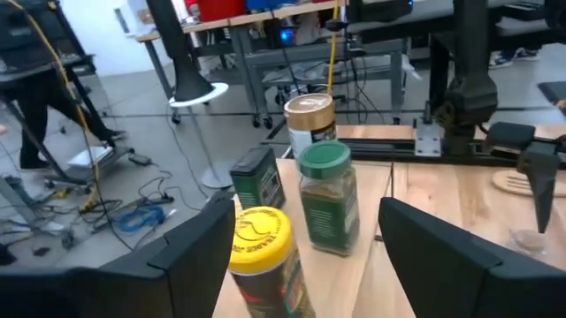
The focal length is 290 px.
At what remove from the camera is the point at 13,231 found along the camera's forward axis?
2025 mm

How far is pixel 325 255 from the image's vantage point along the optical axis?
287mm

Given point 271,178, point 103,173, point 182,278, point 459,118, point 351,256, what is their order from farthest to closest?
point 103,173
point 459,118
point 271,178
point 351,256
point 182,278

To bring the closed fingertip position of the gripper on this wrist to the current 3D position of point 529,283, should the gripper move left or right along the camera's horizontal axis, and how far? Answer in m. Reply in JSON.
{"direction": "right", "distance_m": 0.030}

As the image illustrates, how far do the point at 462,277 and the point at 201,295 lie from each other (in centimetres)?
6.1

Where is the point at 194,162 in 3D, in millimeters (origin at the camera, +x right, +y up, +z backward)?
(-784, -2, -2457)

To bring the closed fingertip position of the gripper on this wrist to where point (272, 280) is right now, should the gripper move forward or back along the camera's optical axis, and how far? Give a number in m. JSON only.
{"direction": "forward", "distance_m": 0.065}

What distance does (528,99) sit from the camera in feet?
7.324

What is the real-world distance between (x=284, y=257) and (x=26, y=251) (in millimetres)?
2448

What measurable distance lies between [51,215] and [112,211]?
562mm

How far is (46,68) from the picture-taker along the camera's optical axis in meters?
1.972

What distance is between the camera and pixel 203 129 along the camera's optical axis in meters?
3.020

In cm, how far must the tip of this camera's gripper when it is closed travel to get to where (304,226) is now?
22.5

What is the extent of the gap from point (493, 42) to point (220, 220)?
3.362 ft

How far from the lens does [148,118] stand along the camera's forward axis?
11.928ft

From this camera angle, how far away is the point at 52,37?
200.1 centimetres

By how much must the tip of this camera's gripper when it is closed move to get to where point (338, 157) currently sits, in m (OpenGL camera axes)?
(0.034, 0.023, -0.130)

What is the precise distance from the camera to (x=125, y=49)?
4.924 meters

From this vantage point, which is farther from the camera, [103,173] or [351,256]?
[103,173]

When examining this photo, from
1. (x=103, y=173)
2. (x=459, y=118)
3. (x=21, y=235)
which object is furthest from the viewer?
(x=103, y=173)

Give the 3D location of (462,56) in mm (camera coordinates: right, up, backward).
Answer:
(314, 187, -504)

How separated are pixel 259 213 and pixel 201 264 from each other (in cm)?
12.1

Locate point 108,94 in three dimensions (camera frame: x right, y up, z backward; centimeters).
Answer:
(-302.6, 114.5, -485.1)

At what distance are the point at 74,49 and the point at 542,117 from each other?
11.245 feet

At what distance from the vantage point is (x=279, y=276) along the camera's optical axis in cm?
17.6

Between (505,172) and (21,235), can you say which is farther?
(21,235)

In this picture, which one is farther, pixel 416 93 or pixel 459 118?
pixel 416 93
